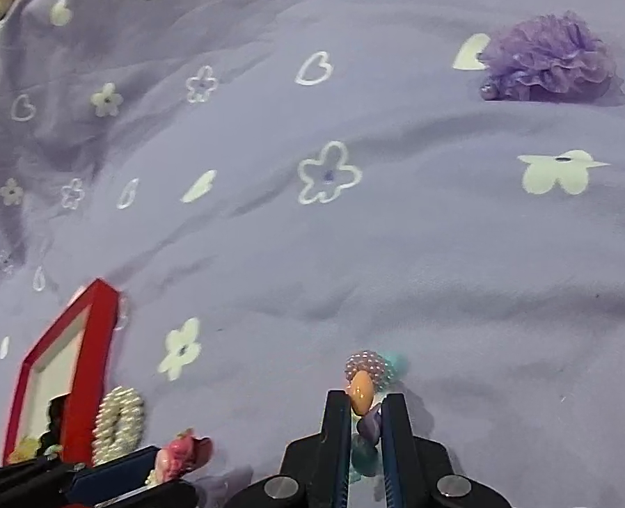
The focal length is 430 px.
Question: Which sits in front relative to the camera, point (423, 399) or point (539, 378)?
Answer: point (539, 378)

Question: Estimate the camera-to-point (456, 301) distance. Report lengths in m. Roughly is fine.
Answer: 0.17

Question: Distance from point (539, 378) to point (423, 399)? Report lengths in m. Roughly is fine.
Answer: 0.05

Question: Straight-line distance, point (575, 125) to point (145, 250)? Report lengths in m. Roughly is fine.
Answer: 0.35

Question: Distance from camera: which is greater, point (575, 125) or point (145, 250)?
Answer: point (145, 250)

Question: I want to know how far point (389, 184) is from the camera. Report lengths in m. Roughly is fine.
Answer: 0.23

